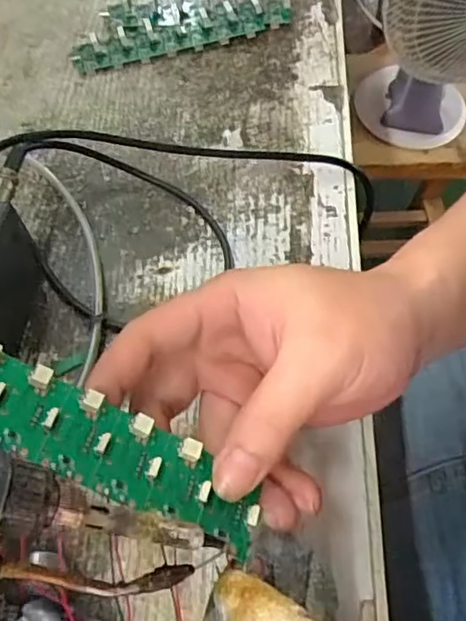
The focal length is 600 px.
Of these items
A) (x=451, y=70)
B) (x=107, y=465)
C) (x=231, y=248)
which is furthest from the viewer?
(x=451, y=70)

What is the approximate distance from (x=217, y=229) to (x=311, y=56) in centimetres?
16.4

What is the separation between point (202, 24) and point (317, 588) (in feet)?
1.20

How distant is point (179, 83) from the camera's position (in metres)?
0.41

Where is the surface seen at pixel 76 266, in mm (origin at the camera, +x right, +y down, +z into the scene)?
(-90, -25, 340)

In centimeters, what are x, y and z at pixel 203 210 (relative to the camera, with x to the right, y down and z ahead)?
(-1.8, -6.1, 36.4)

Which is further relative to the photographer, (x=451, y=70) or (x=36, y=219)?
(x=451, y=70)

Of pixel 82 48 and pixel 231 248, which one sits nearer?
pixel 231 248

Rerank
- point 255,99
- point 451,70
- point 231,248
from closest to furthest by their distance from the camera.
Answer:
1. point 231,248
2. point 255,99
3. point 451,70

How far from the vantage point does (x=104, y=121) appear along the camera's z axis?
0.40m

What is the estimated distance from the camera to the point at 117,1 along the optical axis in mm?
456

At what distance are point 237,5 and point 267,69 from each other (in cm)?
6.3

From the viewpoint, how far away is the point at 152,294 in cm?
33.5

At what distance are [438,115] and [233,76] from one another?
50.4 centimetres

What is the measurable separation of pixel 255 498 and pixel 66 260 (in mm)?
187

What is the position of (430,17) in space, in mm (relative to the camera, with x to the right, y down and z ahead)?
(199, -296, 616)

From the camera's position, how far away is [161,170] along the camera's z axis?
37.9 centimetres

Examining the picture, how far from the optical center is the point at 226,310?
238 millimetres

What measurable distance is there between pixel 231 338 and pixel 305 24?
0.31 meters

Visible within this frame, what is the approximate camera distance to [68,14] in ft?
1.47

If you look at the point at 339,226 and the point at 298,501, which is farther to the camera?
the point at 339,226

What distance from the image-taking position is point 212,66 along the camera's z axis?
16.71 inches

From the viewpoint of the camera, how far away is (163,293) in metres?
0.34
